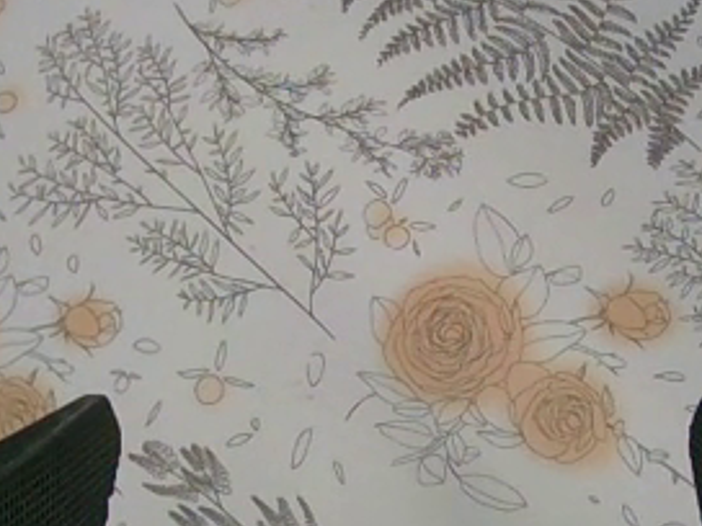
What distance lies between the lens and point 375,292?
1.048ft

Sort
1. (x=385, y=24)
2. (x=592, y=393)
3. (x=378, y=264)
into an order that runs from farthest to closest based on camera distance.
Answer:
(x=385, y=24) → (x=378, y=264) → (x=592, y=393)

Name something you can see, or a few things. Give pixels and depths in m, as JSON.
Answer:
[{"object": "floral tablecloth", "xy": [437, 125], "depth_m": 0.337}]

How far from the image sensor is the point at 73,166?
0.351m

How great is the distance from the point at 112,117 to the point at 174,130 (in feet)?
0.076

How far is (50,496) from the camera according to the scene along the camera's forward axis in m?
0.123

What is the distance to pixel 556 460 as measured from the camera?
293 millimetres

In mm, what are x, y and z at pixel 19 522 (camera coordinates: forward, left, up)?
(114, 37, -29)

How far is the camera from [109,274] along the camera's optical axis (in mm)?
335

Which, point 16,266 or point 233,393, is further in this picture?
point 16,266

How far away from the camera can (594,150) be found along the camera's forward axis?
326mm

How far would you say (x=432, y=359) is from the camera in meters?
0.309

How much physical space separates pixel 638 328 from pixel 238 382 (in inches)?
4.87

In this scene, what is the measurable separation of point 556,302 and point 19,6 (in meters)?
0.222

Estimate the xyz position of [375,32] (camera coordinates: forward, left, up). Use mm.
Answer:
(353, -9, 80)

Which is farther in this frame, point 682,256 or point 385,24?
point 385,24

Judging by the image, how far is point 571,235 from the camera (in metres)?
0.317

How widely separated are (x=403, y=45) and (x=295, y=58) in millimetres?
38
